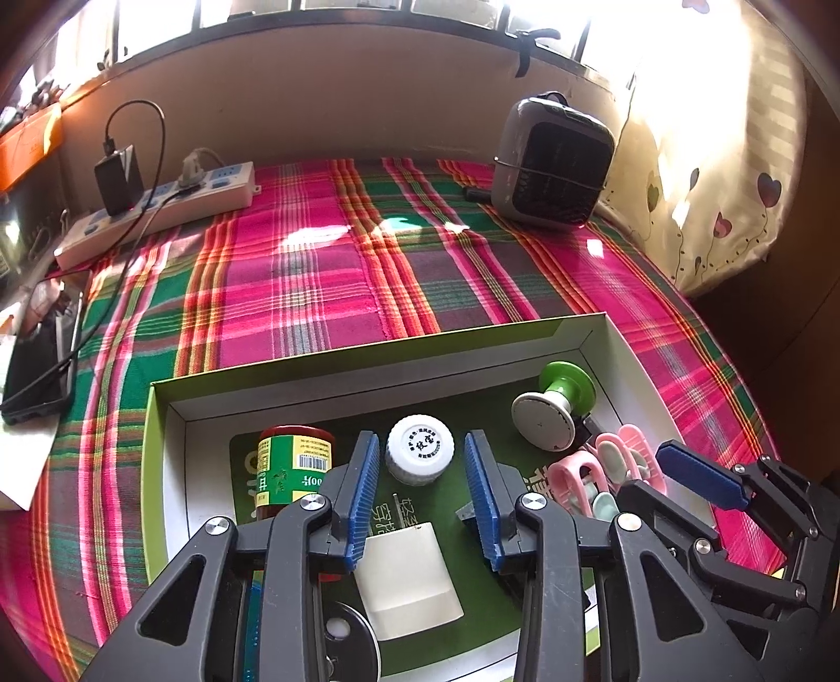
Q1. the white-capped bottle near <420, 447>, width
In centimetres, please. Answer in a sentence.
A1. The real-world width of the white-capped bottle near <420, 447> is close to 2.6 centimetres.

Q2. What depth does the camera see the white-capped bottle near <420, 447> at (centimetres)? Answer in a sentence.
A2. The white-capped bottle near <420, 447> appears at a camera distance of 12.4 centimetres.

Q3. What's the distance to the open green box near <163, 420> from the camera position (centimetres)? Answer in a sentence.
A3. The camera is separated from the open green box near <163, 420> by 10.6 centimetres.

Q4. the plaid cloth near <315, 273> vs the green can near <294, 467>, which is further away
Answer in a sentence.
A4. Between the plaid cloth near <315, 273> and the green can near <294, 467>, the object deeper in the scene is the plaid cloth.

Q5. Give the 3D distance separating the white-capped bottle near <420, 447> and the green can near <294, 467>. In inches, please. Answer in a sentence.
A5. The 3D distance between the white-capped bottle near <420, 447> and the green can near <294, 467> comes to 1.9 inches.

